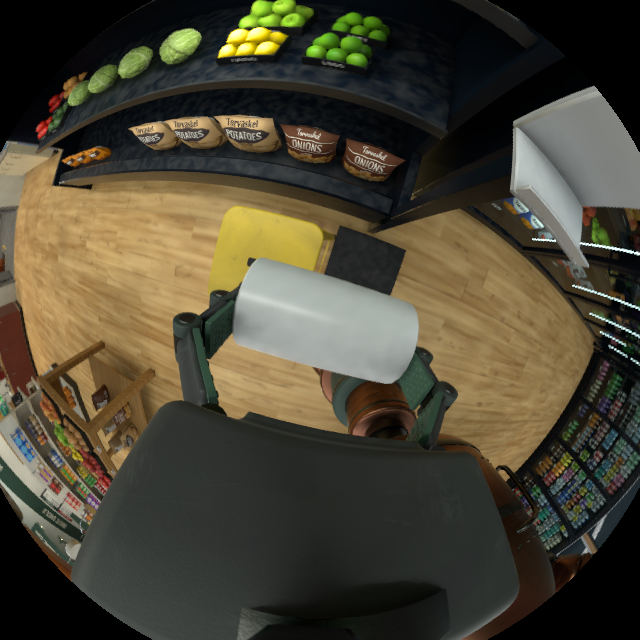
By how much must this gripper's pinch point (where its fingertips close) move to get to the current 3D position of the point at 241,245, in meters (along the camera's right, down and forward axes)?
(-0.203, -0.192, 0.337)

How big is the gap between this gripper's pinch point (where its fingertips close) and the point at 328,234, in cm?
58.7

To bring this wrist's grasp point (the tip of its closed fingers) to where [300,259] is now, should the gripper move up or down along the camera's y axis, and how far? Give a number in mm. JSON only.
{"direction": "up", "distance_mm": 151}

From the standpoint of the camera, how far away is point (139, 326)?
4.146ft

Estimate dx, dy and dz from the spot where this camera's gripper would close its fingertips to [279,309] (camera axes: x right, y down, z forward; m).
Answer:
(-0.027, -0.008, -0.044)

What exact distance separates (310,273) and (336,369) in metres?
0.068

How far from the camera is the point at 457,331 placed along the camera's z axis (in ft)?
4.175

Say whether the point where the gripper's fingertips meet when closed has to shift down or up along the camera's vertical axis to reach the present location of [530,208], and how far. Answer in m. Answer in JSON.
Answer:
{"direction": "up", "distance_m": 0.095}

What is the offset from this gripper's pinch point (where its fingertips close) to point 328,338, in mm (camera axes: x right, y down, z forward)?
(2, 9, -40)

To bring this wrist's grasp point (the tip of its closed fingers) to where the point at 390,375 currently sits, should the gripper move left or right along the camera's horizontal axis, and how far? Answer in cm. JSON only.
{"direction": "right", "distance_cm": 4.5}

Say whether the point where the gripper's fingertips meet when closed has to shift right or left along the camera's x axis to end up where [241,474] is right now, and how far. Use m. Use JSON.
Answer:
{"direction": "left", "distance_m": 0.018}

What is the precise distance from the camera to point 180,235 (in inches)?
42.65

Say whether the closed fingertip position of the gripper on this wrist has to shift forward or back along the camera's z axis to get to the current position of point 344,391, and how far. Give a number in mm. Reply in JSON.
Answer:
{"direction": "forward", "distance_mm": 501}

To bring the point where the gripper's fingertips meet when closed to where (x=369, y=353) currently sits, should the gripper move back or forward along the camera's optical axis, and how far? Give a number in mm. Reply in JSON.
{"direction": "back", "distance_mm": 37}

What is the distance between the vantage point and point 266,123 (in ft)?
1.686

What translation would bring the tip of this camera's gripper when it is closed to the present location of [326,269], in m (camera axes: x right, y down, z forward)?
(0.032, -0.275, 0.985)

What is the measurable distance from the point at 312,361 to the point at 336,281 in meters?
0.056

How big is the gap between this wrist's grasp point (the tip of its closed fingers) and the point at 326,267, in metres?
1.023

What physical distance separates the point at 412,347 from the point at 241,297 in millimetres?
113

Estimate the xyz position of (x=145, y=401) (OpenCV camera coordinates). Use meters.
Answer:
(-1.652, 0.771, 1.491)
